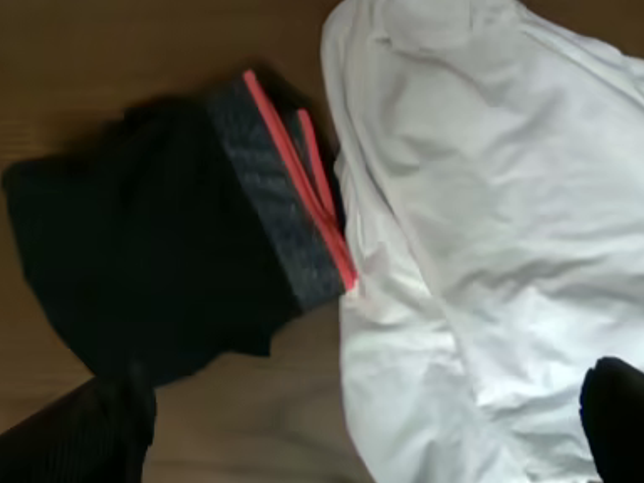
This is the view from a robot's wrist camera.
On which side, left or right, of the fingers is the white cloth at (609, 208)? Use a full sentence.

Compared with the jaws, the white cloth at (609, 208) is off to the right.

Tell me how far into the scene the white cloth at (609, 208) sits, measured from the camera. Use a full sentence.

The distance between the lens and the white cloth at (609, 208) is 465 millimeters.

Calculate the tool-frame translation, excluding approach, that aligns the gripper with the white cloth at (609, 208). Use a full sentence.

Aligning the claw with the white cloth at (609, 208) in the end effector's frame takes 206 millimeters to the right and 143 millimeters down.

